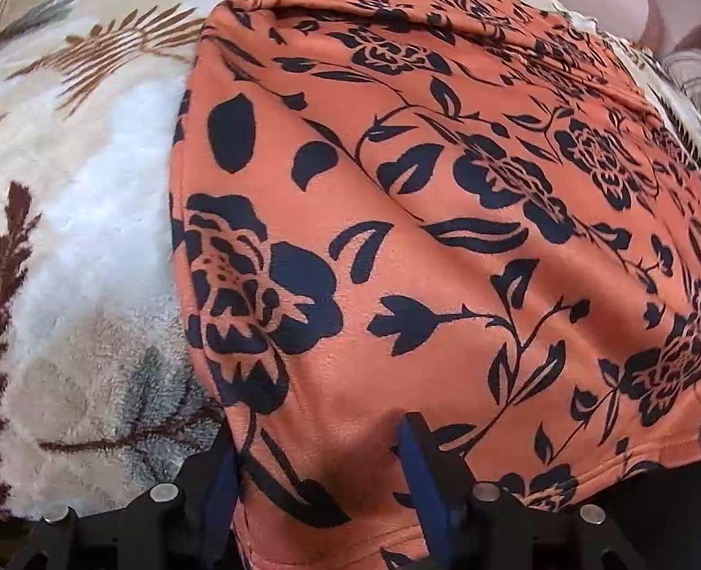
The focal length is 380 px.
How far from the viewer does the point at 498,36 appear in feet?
0.779

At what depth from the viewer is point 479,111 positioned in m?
0.180

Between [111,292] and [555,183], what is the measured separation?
207 mm

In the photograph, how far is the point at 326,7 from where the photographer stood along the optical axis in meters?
0.201

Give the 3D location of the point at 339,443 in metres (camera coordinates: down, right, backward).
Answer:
(0.046, -0.003, -0.103)

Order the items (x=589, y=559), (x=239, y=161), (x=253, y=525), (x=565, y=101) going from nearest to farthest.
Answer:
(x=589, y=559) → (x=253, y=525) → (x=239, y=161) → (x=565, y=101)

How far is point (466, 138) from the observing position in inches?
6.41

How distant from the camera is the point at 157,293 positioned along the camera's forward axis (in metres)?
0.115

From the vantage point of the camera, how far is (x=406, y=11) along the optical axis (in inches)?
8.42

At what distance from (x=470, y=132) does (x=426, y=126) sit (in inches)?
1.47

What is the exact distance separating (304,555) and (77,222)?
0.481 feet

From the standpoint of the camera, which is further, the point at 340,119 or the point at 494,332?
the point at 340,119

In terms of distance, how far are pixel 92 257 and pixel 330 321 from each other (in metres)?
0.091

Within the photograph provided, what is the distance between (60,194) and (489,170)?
6.97 inches

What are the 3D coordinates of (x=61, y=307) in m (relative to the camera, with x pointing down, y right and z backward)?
(0.005, -0.104, -0.106)

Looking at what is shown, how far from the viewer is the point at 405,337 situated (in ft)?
0.370

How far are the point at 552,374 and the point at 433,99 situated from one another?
141 millimetres

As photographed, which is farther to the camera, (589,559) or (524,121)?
(524,121)

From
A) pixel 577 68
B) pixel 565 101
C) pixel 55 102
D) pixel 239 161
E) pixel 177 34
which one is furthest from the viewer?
pixel 577 68

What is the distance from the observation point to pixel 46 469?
0.304 ft

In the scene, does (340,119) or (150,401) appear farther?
(340,119)

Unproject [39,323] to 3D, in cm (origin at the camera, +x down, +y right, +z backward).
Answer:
(1.1, -11.4, -10.3)

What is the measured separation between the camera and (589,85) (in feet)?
0.899
